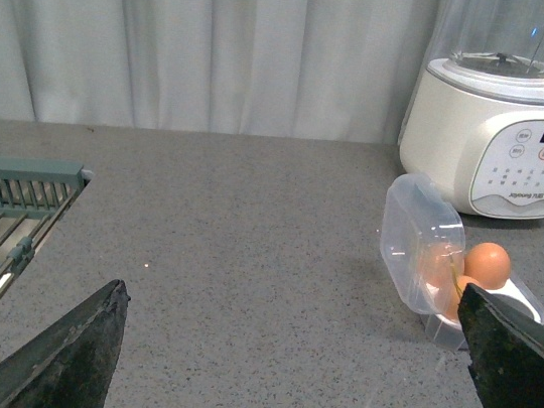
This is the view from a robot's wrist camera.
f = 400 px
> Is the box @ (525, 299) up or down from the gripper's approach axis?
Move the gripper down.
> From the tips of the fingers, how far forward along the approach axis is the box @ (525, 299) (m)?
0.200 meters in the pointing direction.
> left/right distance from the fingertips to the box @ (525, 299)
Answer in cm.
Close to 24.0 centimeters to the right.
